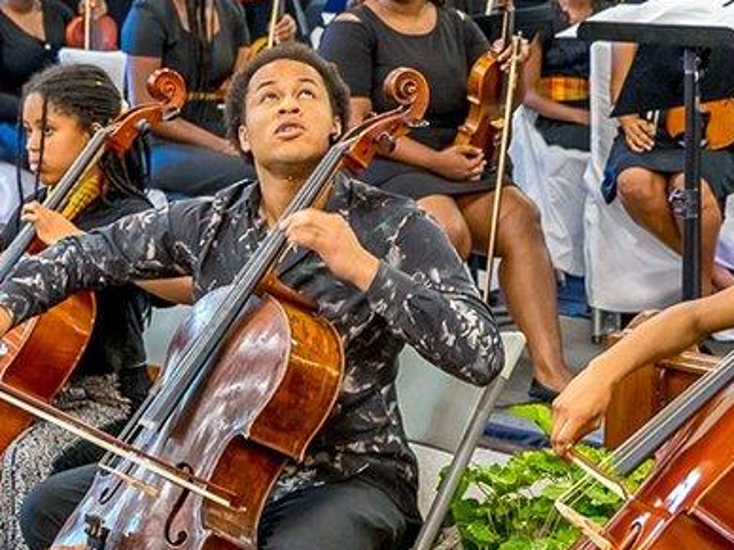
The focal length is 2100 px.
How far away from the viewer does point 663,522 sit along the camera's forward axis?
113 inches

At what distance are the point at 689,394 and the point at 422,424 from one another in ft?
3.85

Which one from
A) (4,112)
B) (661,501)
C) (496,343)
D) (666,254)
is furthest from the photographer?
(4,112)

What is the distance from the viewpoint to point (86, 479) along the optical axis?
3756 mm

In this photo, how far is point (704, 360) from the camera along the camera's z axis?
3.72m

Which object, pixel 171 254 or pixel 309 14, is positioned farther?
pixel 309 14

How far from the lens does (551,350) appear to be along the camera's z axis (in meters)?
5.70

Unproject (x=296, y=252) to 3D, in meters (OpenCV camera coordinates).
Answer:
(-0.13, -0.04, 3.71)

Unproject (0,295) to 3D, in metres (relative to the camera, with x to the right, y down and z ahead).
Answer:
(-0.66, 0.04, 3.78)

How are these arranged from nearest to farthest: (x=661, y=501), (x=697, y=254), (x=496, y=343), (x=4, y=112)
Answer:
(x=661, y=501), (x=496, y=343), (x=697, y=254), (x=4, y=112)

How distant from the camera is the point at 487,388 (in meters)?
3.64

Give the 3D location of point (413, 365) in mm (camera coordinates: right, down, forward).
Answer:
(89, 177, 4136)

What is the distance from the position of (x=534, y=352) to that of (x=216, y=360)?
235 cm

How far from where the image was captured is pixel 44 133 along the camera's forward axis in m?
4.53

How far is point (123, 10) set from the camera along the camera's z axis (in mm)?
9243

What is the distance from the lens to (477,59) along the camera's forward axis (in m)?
6.01

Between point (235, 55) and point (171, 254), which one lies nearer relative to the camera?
point (171, 254)

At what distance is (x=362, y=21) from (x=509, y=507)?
217 centimetres

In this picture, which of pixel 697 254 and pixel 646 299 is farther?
pixel 646 299

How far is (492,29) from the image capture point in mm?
6610

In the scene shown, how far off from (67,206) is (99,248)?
50cm

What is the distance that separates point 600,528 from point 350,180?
98cm

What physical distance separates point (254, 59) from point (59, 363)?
72 cm
